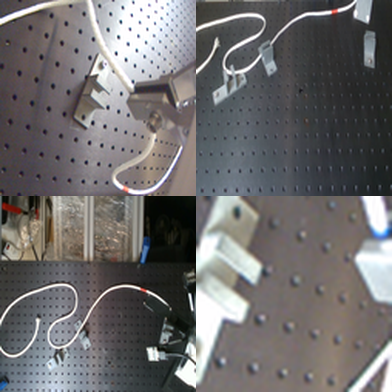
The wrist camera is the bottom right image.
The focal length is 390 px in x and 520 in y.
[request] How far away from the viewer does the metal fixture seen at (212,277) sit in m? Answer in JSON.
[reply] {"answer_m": 0.200}
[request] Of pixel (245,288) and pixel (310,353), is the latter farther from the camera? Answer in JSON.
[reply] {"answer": true}
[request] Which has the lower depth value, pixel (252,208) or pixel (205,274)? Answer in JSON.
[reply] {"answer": "pixel (205,274)"}
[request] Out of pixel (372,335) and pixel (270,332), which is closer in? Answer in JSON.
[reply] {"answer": "pixel (270,332)"}
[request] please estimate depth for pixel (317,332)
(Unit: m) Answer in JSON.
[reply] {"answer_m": 0.287}
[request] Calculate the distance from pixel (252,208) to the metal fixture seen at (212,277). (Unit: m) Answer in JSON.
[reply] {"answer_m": 0.060}
